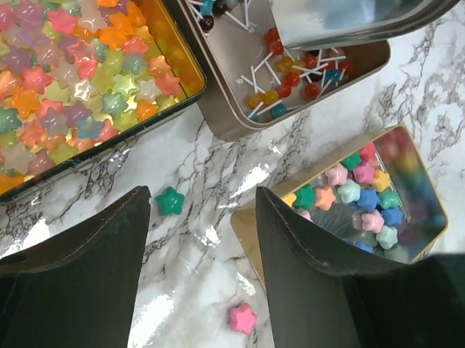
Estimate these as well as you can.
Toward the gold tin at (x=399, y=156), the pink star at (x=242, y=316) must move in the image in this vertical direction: up.
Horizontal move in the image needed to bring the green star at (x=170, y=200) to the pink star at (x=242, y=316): right.
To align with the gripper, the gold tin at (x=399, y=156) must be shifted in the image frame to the left.
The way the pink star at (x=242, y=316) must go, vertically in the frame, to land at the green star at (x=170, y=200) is up.
